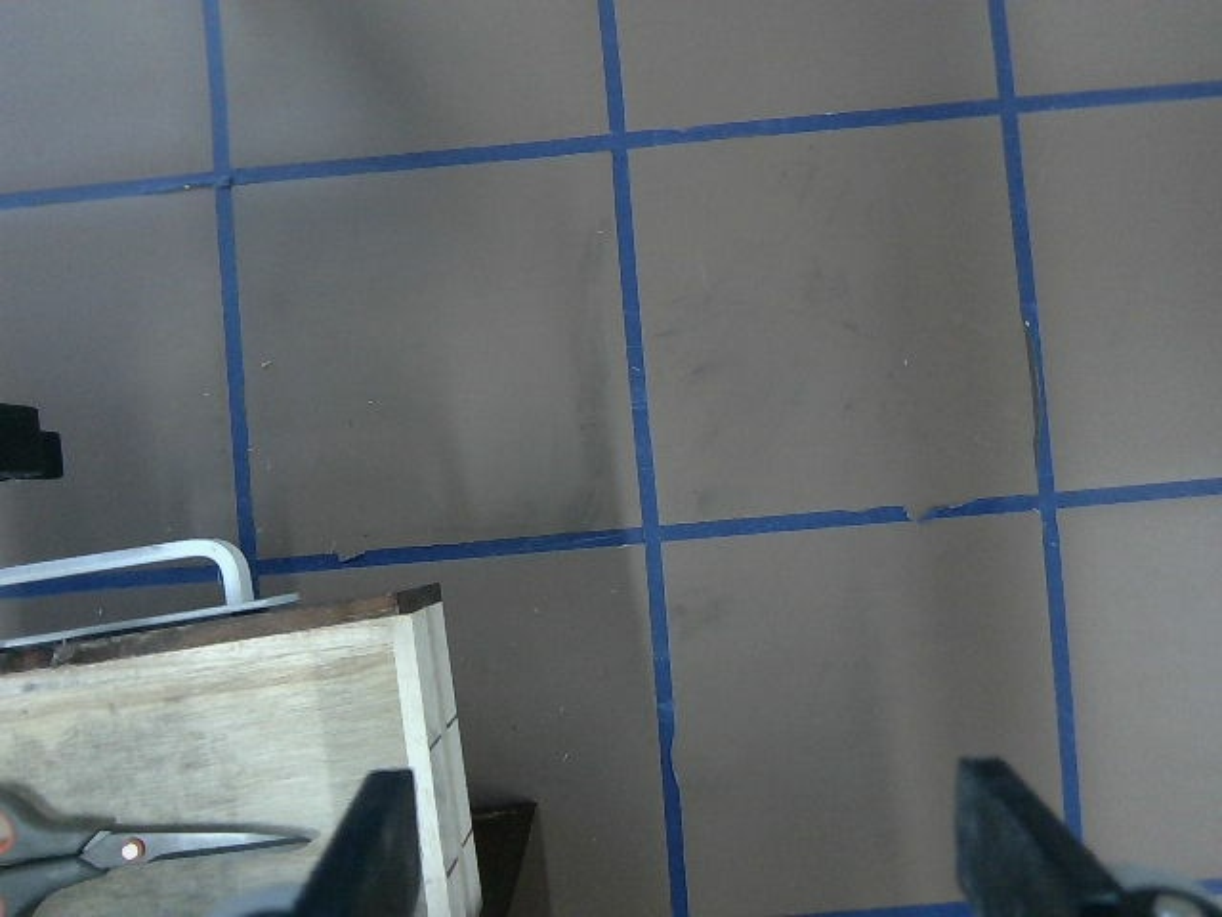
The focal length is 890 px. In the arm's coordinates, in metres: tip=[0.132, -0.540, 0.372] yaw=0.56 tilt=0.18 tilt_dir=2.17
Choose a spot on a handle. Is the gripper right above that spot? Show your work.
Handle: pixel (210, 549)
Where the gripper would land: (647, 602)
Error right in the picture: about -0.190 m
Error up in the picture: about 0.039 m
Picture right, in the arm's axes = (cos(yaw), sin(yaw)) = (cos(0.56), sin(0.56)) = (0.847, 0.531)
Picture up, in the arm's axes = (-sin(yaw), cos(yaw)) = (-0.531, 0.847)
Move = error right * picture right + error up * picture up = -0.190 * (0.847, 0.531) + 0.039 * (-0.531, 0.847) = (-0.182, -0.068) m
Target = tip + move = (0.132, -0.540) + (-0.182, -0.068) = (-0.050, -0.608) m
Length of the move = sqrt((-0.182)^2 + (-0.068)^2) = 0.194 m
Lined up (within 0.02 m)? 0.194 >= 0.02, so no
